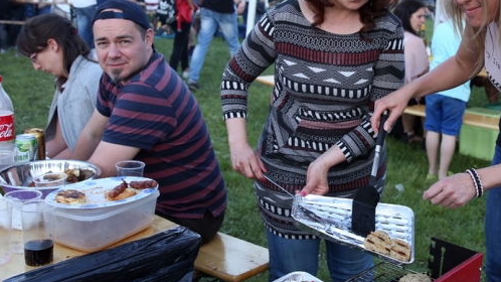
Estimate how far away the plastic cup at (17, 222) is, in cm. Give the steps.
Edge pixels: (21, 189), (21, 253)
True size ~ 22.3 cm
Size in the image = 253 - 189 = 64 px
Focal length ~ 590 px
Distance from the camera = focal length * true size / size in the image = 590 * 22.3 / 64 = 205.6 cm
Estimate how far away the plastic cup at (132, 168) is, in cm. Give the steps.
Edge pixels: (115, 166), (144, 167)
True size ~ 11.4 cm
Size in the image = sqrt((144 - 115)**2 + (167 - 166)**2) = 29 px
Distance from the camera = focal length * true size / size in the image = 590 * 11.4 / 29 = 231.9 cm
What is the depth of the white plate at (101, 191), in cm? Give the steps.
Edge pixels: (44, 199), (158, 188)
True size ~ 39.8 cm
Size in the image = sqrt((158 - 44)**2 + (199 - 188)**2) = 115 px
Distance from the camera = focal length * true size / size in the image = 590 * 39.8 / 115 = 204.2 cm
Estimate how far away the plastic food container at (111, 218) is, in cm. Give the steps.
Edge pixels: (53, 233), (154, 214)
True size ~ 34.1 cm
Size in the image = sqrt((154 - 53)**2 + (233 - 214)**2) = 103 px
Distance from the camera = focal length * true size / size in the image = 590 * 34.1 / 103 = 195.3 cm
